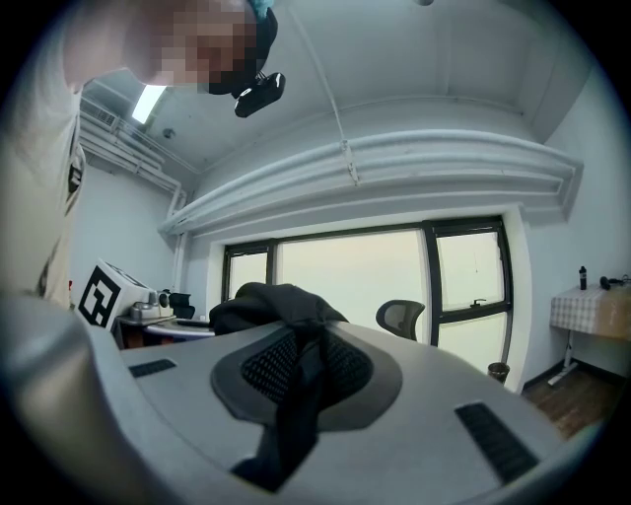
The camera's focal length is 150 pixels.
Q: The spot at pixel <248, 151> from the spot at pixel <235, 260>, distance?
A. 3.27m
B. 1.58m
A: B
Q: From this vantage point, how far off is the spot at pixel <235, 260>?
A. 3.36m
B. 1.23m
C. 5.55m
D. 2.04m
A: D
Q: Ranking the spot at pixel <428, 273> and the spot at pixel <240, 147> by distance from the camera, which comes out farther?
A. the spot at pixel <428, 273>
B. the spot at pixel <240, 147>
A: B
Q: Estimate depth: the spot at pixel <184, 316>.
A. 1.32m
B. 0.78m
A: A
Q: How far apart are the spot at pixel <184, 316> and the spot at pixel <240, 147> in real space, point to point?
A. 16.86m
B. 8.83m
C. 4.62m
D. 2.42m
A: D
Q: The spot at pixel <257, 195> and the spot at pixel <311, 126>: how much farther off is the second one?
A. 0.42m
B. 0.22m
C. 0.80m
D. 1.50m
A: B
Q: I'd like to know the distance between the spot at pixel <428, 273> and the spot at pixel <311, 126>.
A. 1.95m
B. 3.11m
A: A
